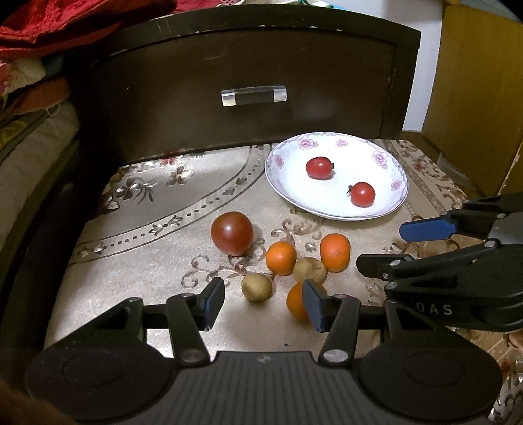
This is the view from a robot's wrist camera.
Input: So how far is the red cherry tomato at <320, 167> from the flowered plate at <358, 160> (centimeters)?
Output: about 7.7 cm
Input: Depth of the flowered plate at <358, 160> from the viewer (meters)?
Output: about 0.322 m
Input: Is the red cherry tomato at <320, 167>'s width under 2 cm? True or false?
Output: false
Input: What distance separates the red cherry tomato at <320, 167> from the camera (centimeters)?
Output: about 29.1 cm
